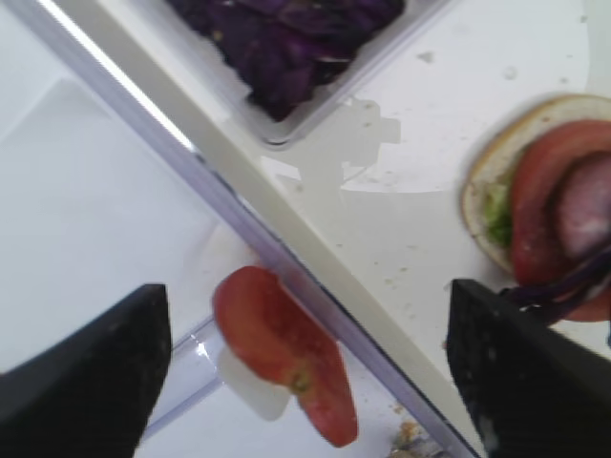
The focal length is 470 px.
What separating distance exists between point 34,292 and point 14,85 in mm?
103

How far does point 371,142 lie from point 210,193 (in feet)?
0.26

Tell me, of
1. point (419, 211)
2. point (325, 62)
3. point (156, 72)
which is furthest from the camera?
point (419, 211)

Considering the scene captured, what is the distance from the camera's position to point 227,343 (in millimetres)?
185

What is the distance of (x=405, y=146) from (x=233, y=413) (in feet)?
0.58

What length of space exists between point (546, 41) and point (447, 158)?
6.3 centimetres

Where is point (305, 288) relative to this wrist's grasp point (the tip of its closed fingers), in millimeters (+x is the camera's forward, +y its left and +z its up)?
(102, 1, -11)

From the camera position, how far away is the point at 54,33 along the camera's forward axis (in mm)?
200

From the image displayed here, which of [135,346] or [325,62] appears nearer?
[135,346]

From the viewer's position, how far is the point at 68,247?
0.762 ft

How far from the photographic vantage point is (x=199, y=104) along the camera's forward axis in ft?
0.68

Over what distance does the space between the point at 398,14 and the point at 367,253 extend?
0.11 m

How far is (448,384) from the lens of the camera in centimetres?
25.8

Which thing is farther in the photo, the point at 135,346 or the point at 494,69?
the point at 494,69

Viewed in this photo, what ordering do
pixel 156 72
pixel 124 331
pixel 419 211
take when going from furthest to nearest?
pixel 419 211 > pixel 156 72 > pixel 124 331

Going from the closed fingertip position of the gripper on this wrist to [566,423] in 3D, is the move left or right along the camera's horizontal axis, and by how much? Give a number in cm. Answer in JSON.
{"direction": "right", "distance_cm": 3.9}

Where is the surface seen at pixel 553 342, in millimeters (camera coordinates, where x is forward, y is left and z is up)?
(85, -45, -24)

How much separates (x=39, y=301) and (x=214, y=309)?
113 millimetres

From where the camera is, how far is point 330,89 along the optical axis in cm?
20.7

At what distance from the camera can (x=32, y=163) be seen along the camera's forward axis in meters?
0.22

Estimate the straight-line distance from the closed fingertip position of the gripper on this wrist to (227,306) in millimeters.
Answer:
75

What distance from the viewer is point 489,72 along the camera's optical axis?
206mm

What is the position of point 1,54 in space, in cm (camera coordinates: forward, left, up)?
(20.3, 13.2, 6.6)

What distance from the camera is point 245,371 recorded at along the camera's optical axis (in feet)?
0.67

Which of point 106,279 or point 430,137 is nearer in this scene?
point 430,137

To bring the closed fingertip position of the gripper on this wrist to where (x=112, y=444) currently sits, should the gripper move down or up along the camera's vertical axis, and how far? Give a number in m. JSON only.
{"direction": "down", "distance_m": 0.018}

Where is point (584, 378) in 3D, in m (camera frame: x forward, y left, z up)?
(0.073, -0.043, -0.026)
